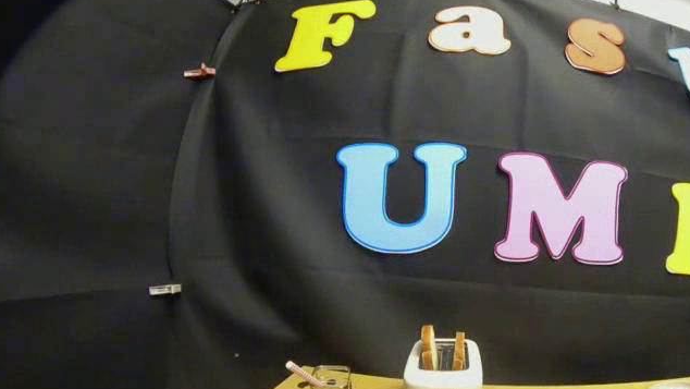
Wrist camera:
The spot at <564, 94> sits eighty-one centimetres from the camera.
The estimated depth of the spot at <587, 230> from the camera is seventy-three centimetres.
In the real scene, the spot at <443, 69> and the spot at <452, 157> are separated by thirty centimetres, point to point.
The distance between the lens and the spot at <369, 152> is eighty-nine centimetres.
The depth of the spot at <443, 69> is ninety centimetres.
The straight-line distance between the spot at <369, 152> and the spot at <349, 274> is thirty-four centimetres.
The spot at <494, 162> is at a depth of eighty-two centimetres.
Judging by eye, the spot at <452, 157> is eighty-four centimetres from the camera.
